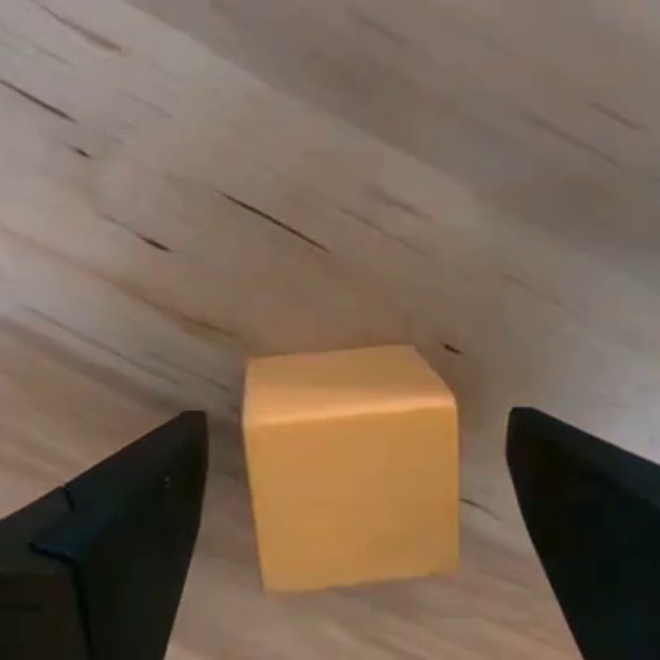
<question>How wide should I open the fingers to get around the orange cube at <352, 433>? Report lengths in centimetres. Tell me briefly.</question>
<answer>3.1 centimeters, roughly.</answer>
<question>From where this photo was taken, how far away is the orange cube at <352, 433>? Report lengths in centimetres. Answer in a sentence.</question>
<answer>It's 8.7 centimeters away.</answer>
